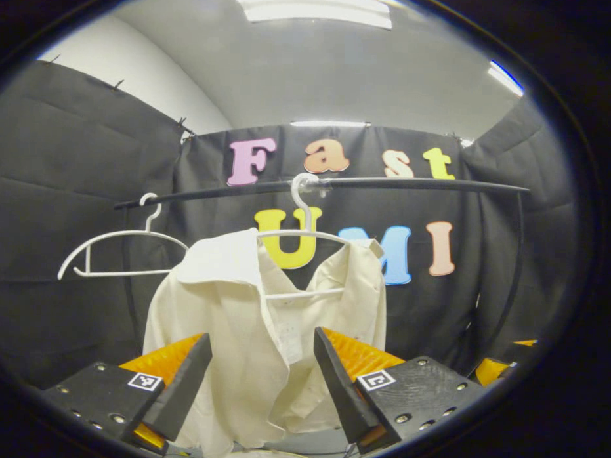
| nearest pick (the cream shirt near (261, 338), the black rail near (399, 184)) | the cream shirt |
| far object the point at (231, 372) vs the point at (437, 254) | the point at (437, 254) |
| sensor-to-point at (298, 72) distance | 155 centimeters |
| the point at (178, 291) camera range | 18 centimeters |
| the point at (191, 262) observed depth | 19 centimeters |
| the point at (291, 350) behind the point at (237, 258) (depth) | 12 centimeters |
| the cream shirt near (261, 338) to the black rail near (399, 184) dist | 29 centimeters |
